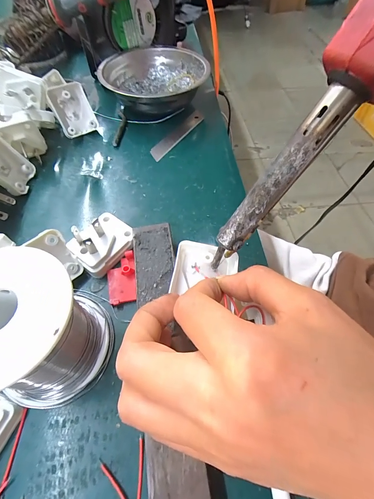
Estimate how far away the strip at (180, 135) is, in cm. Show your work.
Opposite edges: (152, 157), (201, 113)
Actual size ≈ 7.5 cm
Apparent size = √((201 − 152)² + (157 − 113)²) = 66 px
Focal length ≈ 250 px
Distance from the camera = focal length × actual size ÷ apparent size = 250 × 7.5 ÷ 66 = 28.4 cm
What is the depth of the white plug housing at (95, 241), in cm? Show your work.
Opposite edges: (127, 224), (83, 268)
Actual size ≈ 4.9 cm
Apparent size = √((127 − 83)² + (268 − 224)²) = 62 px
Distance from the camera = focal length × actual size ÷ apparent size = 250 × 4.9 ÷ 62 = 19.8 cm
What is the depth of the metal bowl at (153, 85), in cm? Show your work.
Opposite edges: (96, 73), (210, 73)
Actual size ≈ 14.1 cm
Apparent size = 210 − 96 = 114 px
Distance from the camera = focal length × actual size ÷ apparent size = 250 × 14.1 ÷ 114 = 30.9 cm
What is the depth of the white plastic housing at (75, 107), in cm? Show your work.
Opposite edges: (60, 84), (84, 135)
Actual size ≈ 6.1 cm
Apparent size = √((84 − 60)² + (135 − 84)²) = 56 px
Distance from the camera = focal length × actual size ÷ apparent size = 250 × 6.1 ÷ 56 = 27.2 cm
